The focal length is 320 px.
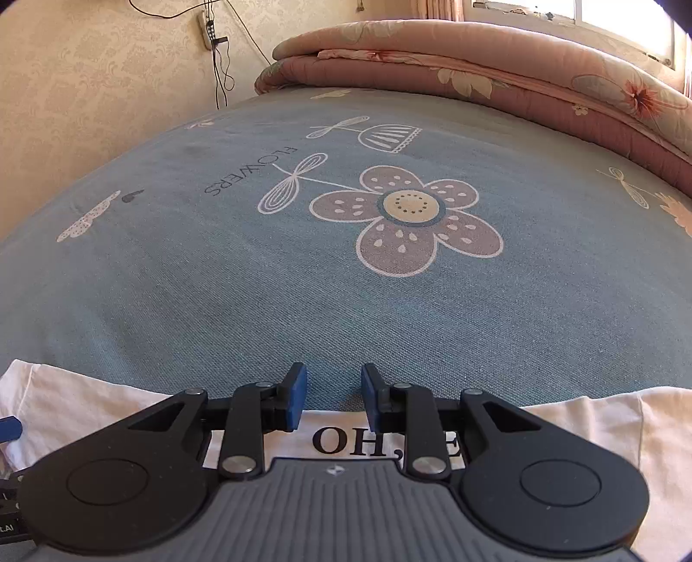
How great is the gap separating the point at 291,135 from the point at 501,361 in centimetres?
44.1

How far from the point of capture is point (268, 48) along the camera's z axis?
1267 millimetres

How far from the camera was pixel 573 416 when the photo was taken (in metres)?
0.12

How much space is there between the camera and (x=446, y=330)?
0.609ft

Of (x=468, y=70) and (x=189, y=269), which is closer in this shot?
(x=189, y=269)

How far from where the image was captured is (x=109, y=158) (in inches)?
38.45

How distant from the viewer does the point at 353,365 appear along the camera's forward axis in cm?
17.7

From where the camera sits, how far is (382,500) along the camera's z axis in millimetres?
48

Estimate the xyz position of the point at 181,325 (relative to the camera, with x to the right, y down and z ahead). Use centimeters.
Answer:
(-10.8, 2.0, 20.9)

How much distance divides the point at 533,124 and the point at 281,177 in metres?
0.51

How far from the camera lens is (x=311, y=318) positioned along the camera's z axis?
20.3 centimetres

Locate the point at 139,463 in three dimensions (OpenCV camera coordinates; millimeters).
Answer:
(-40, 34, 51)

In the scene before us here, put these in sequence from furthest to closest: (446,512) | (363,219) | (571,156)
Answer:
1. (571,156)
2. (363,219)
3. (446,512)

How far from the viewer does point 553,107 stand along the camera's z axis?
446 millimetres

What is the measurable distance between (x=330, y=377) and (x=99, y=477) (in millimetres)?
137

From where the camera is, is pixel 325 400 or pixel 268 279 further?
pixel 268 279

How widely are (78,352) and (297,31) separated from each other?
1.89 m

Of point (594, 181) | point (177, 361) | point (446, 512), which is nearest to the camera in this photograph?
point (446, 512)

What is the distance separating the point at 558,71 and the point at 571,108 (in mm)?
80

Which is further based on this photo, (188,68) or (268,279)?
(188,68)

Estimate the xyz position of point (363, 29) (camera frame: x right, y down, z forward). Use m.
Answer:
(0.073, -0.693, 0.619)

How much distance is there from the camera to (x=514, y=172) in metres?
0.32

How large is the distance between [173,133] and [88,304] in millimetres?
588
